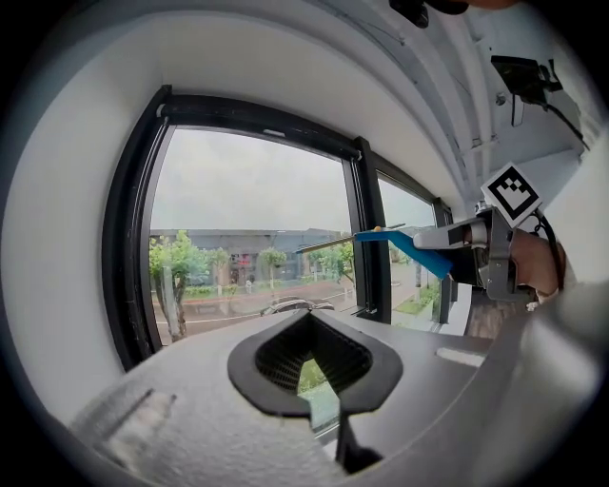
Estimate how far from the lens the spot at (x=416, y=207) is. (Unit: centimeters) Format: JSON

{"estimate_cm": 122.1}

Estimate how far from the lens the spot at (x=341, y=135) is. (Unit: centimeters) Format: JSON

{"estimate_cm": 62.4}

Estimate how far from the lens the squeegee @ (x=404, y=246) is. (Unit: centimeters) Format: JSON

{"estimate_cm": 22.1}

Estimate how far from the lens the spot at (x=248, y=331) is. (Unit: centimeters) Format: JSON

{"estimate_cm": 7.2}

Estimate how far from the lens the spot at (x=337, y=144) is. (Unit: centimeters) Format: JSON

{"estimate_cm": 54.5}

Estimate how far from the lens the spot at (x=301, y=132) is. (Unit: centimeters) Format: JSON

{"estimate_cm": 46.2}

